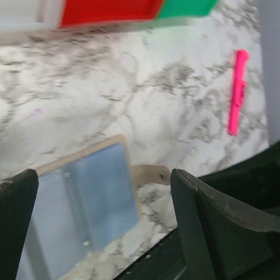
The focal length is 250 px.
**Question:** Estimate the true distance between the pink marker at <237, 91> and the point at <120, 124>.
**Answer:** 291 millimetres

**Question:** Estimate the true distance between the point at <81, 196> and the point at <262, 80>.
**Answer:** 533 millimetres

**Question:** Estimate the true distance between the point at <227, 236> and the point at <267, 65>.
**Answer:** 637 millimetres

